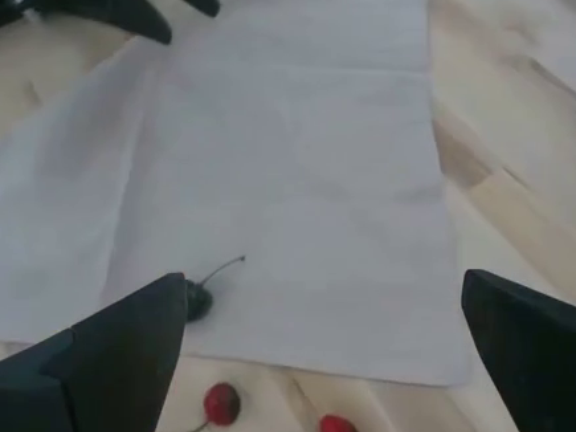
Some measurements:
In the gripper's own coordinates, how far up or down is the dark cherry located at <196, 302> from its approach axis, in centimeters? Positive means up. -9
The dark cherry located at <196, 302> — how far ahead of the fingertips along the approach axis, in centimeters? 13
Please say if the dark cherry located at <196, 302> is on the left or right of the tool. left
